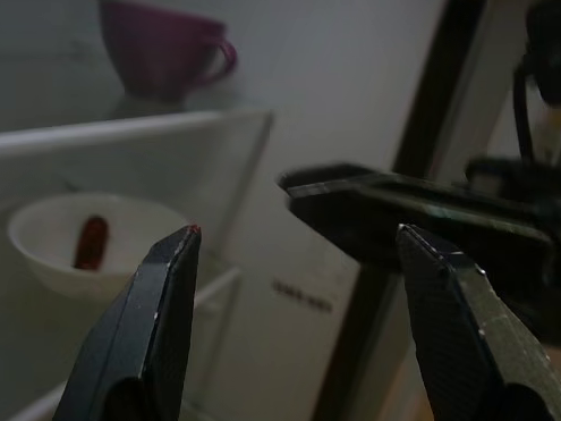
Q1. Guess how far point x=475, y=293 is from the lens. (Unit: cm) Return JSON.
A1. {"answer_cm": 7.9}

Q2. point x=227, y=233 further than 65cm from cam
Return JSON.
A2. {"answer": false}

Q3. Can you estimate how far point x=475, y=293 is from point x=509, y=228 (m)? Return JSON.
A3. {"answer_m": 0.051}

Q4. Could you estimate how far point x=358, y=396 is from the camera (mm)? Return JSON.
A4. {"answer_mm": 449}

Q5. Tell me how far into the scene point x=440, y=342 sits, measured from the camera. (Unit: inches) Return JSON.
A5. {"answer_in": 3.4}

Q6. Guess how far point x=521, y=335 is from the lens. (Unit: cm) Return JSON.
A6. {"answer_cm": 7.3}

